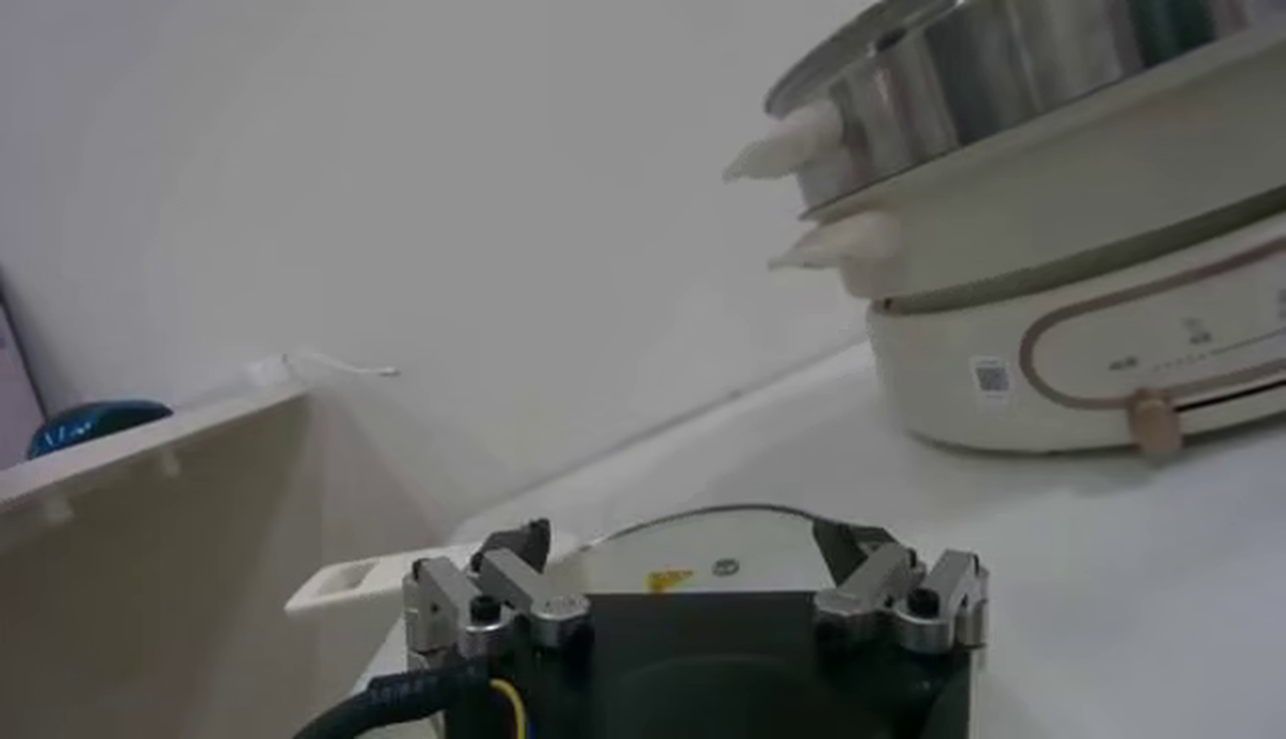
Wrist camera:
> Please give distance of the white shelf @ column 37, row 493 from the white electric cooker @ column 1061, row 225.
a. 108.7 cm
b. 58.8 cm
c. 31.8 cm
b. 58.8 cm
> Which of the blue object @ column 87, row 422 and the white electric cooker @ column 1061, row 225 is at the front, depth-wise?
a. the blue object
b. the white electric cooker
b. the white electric cooker
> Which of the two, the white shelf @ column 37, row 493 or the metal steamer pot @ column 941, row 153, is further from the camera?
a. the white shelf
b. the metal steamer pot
a. the white shelf
